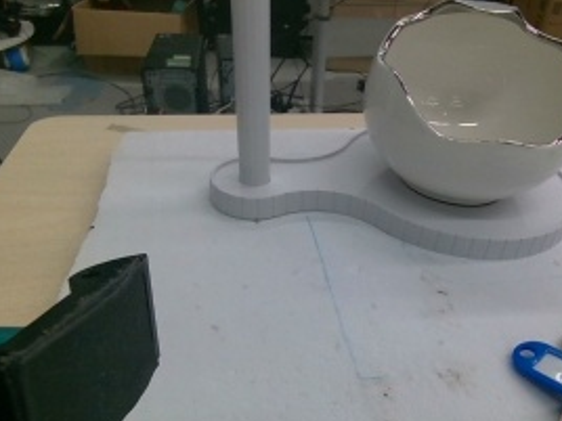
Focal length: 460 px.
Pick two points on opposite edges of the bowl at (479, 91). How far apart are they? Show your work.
True size ≈ 12.8 cm
Edge pixels: (385, 42), (561, 167)
Size in pixels = sqrt((561 - 385)^2 + (167 - 42)^2) = 216 px
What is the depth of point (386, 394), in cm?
19.5
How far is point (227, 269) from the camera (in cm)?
25.0
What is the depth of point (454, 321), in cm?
23.2
